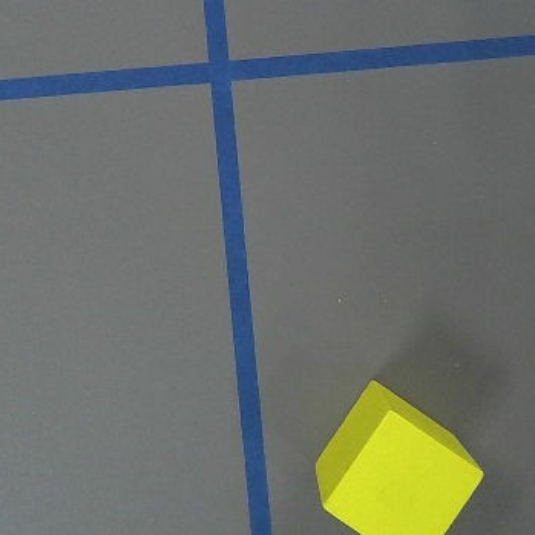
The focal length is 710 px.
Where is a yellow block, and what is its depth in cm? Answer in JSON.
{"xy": [397, 479], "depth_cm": 29.6}
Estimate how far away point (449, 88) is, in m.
0.348
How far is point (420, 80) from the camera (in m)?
0.347
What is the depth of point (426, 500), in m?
0.296
